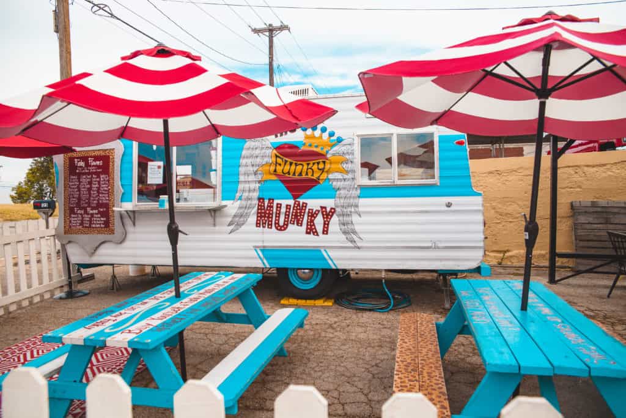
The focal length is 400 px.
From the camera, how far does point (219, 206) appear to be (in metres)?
5.36

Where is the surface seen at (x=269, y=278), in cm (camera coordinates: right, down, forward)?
(-75, 121, 694)

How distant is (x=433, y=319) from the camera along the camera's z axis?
10.8 ft

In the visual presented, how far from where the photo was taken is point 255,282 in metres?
3.72

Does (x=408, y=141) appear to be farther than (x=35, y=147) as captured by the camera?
Yes

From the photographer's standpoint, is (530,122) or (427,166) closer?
(530,122)

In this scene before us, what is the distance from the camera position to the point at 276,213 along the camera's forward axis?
5316 mm

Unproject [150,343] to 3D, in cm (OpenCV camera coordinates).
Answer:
(-85, 70, 207)

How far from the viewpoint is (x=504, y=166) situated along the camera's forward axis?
7.73 metres

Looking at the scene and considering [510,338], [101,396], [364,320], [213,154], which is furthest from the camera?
[213,154]

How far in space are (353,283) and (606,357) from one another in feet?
16.0

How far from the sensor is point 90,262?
5.82 meters

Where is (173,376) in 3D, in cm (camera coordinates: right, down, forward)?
(-77, 92, 219)

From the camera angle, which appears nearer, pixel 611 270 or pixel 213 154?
pixel 213 154

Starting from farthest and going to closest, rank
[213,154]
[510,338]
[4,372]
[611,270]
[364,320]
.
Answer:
[611,270], [213,154], [364,320], [4,372], [510,338]

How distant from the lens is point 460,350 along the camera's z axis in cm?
371

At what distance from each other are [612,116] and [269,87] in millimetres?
2559

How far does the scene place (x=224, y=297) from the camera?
3020mm

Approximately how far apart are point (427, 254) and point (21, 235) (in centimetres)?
525

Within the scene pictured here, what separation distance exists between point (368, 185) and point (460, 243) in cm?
133

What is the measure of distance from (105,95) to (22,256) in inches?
169

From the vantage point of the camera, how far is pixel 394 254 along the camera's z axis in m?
5.07

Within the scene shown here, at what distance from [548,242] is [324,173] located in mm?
4947
